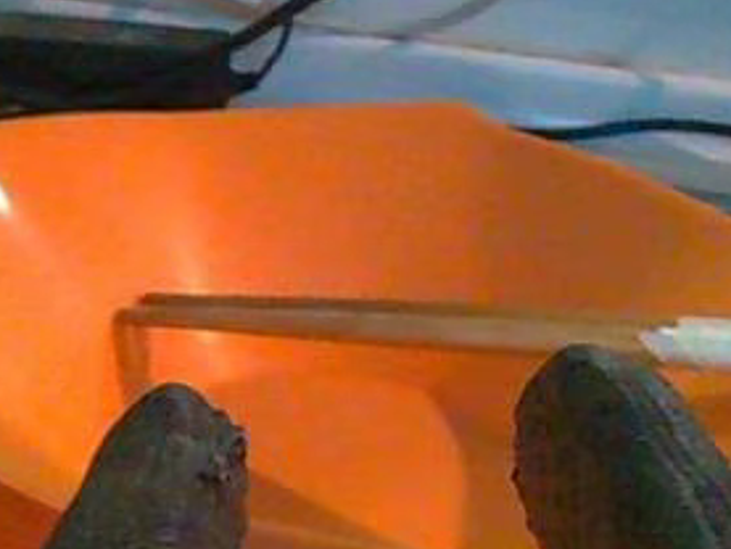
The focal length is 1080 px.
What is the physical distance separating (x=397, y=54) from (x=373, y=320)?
12.78 inches

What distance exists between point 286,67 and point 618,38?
0.506ft

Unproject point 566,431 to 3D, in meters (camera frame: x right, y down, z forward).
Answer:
(0.017, 0.014, 0.093)

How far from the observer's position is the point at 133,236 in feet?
0.797

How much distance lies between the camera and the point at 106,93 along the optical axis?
457 millimetres

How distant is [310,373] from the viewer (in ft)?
0.848

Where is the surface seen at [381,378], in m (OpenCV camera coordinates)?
(0.003, 0.026, 0.259)

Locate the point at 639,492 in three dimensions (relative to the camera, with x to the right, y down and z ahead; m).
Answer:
(0.020, 0.016, 0.079)

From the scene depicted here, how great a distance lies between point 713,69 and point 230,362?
0.346 metres

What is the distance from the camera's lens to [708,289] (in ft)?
0.806

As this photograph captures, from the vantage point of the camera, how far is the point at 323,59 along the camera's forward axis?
0.506 m

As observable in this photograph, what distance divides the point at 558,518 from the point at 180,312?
14.0cm

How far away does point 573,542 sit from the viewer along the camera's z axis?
8.7cm

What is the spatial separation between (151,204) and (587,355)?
0.167 m

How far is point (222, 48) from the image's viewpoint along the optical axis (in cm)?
47.0

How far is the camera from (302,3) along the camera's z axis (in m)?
0.469

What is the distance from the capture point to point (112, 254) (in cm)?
23.7
